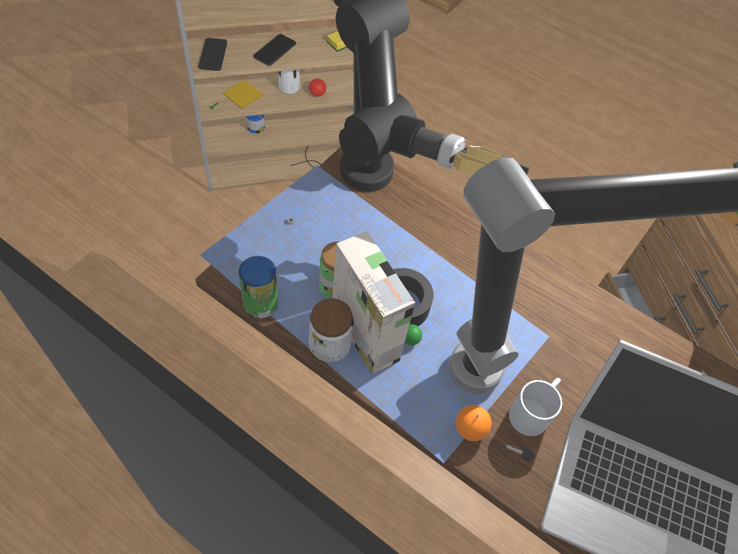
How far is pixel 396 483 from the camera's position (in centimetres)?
208.0

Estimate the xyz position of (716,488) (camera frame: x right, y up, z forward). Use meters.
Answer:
(0.600, -0.366, 1.184)

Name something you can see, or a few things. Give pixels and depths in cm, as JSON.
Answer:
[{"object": "ball", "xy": [413, 335], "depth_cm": 127.2}, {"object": "jar", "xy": [330, 330], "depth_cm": 118.2}]

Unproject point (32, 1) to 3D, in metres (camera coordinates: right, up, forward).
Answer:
(-1.544, 1.261, 3.145)

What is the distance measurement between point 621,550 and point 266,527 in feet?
1.968

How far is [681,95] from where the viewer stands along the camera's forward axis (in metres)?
3.156

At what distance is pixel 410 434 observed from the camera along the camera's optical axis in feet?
3.960

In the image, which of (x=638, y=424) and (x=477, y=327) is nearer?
(x=477, y=327)

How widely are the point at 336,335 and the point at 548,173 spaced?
189.7cm

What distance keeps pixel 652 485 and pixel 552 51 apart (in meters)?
2.543

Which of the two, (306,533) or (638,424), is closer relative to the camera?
(306,533)

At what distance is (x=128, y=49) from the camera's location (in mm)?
3024

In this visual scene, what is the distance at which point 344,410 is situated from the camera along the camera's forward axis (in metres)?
2.194

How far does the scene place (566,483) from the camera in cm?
116.9

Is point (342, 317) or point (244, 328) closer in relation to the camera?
point (342, 317)

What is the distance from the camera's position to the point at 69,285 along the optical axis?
2359mm

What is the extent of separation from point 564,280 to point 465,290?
213 millimetres

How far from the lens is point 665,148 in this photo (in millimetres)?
2959
